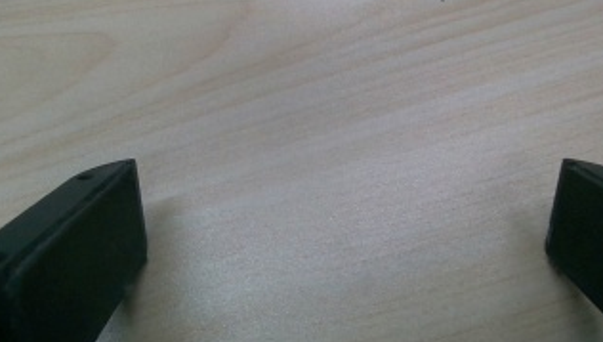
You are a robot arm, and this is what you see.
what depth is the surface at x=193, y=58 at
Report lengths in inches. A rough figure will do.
5 inches

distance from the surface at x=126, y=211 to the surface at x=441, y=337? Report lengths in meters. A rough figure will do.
0.08 meters

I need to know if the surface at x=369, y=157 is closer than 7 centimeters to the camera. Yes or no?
No

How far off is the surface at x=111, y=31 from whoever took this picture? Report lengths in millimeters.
143 millimeters

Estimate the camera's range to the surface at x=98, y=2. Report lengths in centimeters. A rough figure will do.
15 centimeters

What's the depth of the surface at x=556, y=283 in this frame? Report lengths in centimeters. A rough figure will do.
11 centimeters

